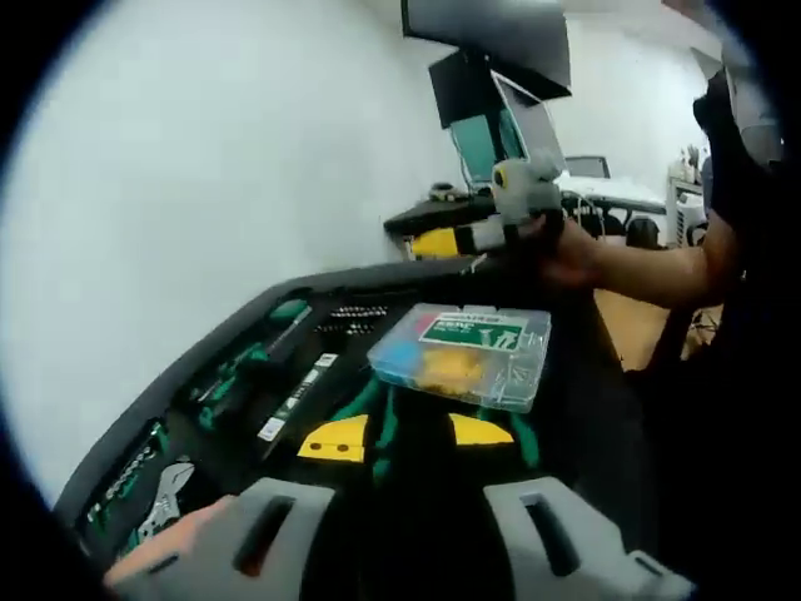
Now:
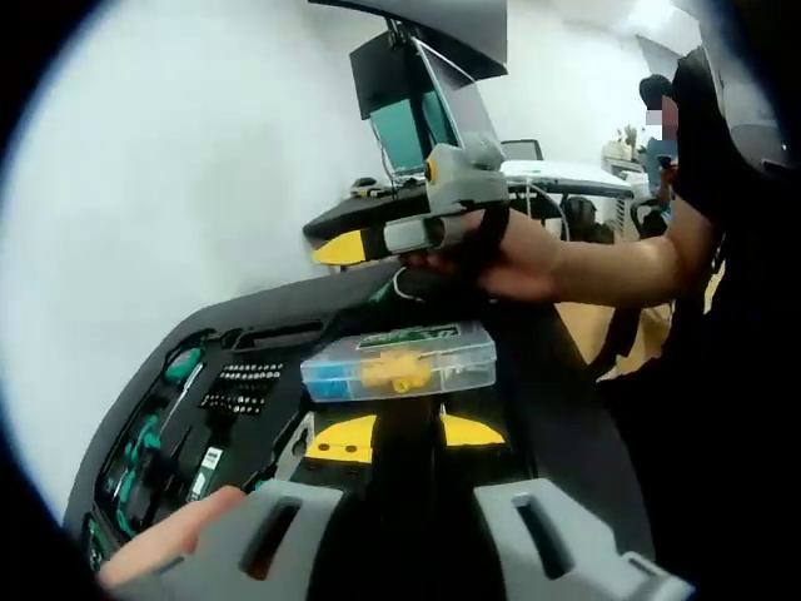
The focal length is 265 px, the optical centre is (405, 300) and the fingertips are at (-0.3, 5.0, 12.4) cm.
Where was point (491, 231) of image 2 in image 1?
[549, 233]
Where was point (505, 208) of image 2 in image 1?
[559, 215]
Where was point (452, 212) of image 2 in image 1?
[524, 221]
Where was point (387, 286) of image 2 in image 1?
[466, 269]
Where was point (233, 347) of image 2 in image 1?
[339, 298]
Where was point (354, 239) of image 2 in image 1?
[446, 238]
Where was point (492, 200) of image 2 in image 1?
[549, 208]
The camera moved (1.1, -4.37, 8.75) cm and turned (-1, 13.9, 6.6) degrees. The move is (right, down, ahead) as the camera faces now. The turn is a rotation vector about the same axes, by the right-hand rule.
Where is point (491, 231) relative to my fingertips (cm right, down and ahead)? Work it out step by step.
Same point in image 1: (549, 233)
Lens distortion: too large to triangulate
Depth by eye ≈ 20.7 cm
Right of the camera ≈ 7.1 cm
Down from the camera ≈ -5.8 cm
From the fingertips = (right, down, depth) - fingertips = (7.1, -5.8, 20.7) - (-0.3, 5.0, 12.4) = (7.4, -10.8, 8.3) cm
Between the fingers? no
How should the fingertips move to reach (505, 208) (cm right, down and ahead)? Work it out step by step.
Same point in image 1: (559, 215)
Lens distortion: too large to triangulate
Depth by eye ≈ 20.5 cm
Right of the camera ≈ 8.5 cm
Down from the camera ≈ -7.9 cm
From the fingertips = (right, down, depth) - fingertips = (8.5, -7.9, 20.5) - (-0.3, 5.0, 12.4) = (8.8, -12.9, 8.1) cm
Between the fingers? no
